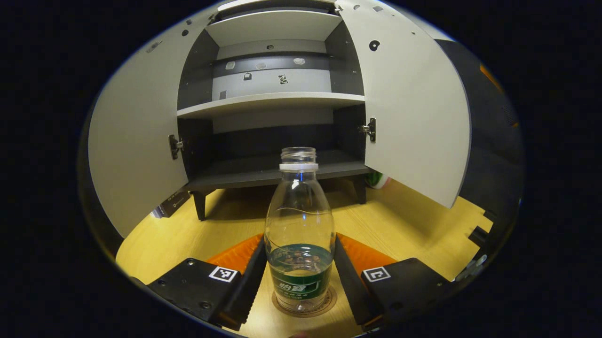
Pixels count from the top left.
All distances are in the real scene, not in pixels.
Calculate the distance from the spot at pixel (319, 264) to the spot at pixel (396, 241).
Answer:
~246 mm
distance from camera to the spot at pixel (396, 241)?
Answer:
~236 mm
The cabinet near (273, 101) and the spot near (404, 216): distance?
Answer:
~451 mm
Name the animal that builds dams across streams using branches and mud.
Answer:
Beavers build dams across streams using branches and mud.
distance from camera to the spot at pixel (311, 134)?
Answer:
~535 mm
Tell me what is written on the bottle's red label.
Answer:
The bottle's label is green rather than red, and its white writing is too small to read clearly.
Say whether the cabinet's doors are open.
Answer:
Yes, the cabinet's doors are swung open.
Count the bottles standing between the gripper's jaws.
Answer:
Just one.
